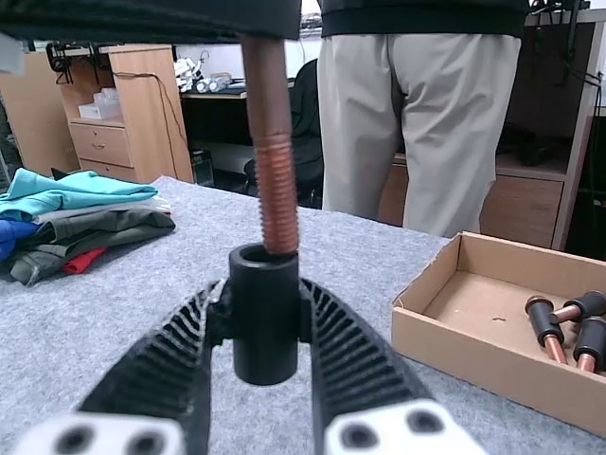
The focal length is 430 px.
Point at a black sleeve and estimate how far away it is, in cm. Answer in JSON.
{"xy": [263, 318], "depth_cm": 11.5}
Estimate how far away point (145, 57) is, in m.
1.792
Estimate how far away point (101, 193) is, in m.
0.513
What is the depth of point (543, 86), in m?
1.203
